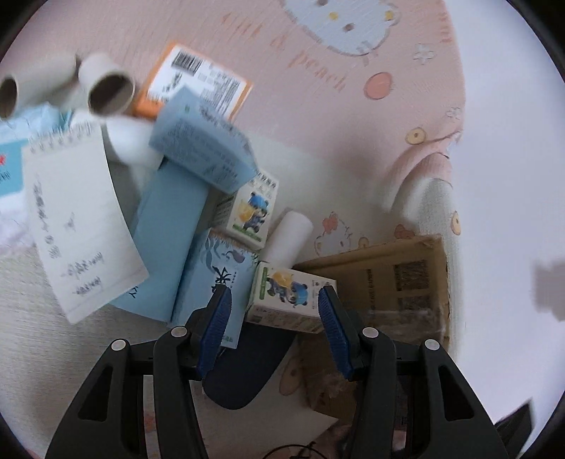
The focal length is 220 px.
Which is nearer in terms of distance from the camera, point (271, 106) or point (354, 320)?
point (354, 320)

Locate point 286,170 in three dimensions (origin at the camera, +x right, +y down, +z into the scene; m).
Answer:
(0.012, -0.099, 0.317)

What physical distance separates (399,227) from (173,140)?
0.506m

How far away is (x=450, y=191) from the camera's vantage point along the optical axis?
39.5cm

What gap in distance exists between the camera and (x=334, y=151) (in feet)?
1.199

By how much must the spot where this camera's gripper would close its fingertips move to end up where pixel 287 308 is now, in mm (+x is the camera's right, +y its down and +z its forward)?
(8, 32, 62)

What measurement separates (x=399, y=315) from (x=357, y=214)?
297mm

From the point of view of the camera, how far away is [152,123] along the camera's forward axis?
0.155 metres

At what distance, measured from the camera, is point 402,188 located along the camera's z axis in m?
0.462

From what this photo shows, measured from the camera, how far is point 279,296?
0.641 ft

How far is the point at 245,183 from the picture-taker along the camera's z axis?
0.624 feet

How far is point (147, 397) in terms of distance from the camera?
138 millimetres

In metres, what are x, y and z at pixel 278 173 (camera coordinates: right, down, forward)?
(0.000, -0.091, 0.308)

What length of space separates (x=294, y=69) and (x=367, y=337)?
12.00 inches

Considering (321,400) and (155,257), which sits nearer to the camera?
(155,257)

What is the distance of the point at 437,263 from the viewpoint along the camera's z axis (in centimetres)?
16.0

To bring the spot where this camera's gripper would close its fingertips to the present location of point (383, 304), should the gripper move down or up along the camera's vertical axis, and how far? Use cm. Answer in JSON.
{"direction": "down", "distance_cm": 3.6}

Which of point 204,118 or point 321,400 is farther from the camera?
point 321,400

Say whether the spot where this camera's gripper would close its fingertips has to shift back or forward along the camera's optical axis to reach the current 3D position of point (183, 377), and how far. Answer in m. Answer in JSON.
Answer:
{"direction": "back", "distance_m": 0.075}

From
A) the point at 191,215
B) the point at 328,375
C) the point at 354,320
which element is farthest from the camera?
the point at 328,375

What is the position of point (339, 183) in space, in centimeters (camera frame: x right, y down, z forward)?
(11.8, -10.3, 40.6)

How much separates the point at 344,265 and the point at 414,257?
8.3 cm

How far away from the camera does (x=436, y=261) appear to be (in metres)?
0.161

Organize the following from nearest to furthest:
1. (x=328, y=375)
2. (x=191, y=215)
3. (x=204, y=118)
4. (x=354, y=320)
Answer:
(x=354, y=320) < (x=204, y=118) < (x=191, y=215) < (x=328, y=375)

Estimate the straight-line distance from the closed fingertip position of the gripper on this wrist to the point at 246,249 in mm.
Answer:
81

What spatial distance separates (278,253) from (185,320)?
12.9 cm

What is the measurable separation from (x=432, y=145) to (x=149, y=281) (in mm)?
595
